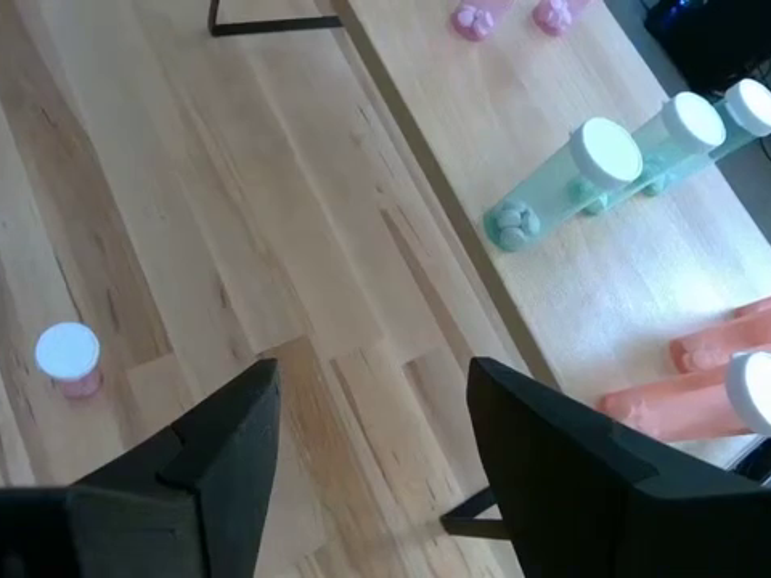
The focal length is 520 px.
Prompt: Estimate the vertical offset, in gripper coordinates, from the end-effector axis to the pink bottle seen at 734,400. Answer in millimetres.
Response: The gripper should go 33 millimetres down.

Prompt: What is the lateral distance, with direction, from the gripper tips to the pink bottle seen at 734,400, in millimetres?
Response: About 114 millimetres right.

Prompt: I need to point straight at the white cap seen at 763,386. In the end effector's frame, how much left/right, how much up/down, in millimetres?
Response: You'd move 122 millimetres right and 28 millimetres down.

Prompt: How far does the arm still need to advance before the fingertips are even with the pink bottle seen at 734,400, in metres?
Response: 0.042 metres more.

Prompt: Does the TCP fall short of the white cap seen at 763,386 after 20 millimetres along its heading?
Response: Yep.

